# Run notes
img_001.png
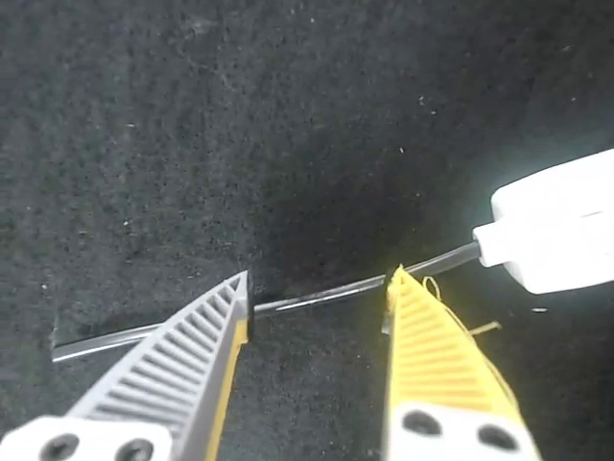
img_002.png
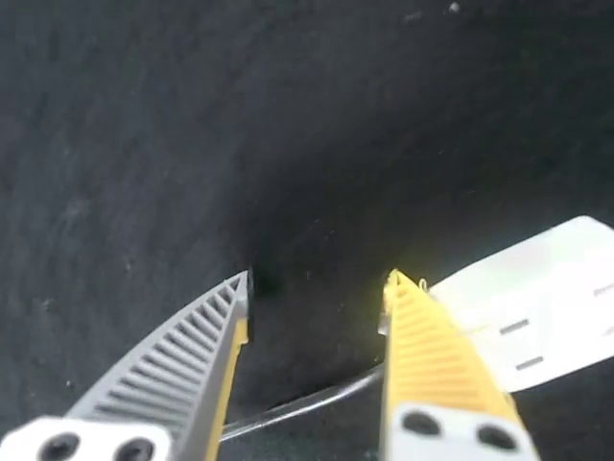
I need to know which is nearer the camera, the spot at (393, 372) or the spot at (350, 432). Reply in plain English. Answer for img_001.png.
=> The spot at (393, 372).
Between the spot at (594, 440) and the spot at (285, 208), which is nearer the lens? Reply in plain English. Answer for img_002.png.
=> The spot at (285, 208).
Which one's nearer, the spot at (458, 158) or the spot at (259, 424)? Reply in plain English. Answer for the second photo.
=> That would be the spot at (458, 158).
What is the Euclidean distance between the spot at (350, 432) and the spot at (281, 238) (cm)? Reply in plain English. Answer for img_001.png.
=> 7.5 cm or so.
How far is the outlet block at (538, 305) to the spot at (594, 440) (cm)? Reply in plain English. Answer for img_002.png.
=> I get 7.9 cm.
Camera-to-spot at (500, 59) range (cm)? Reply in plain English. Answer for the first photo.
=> It's 11.4 cm away.
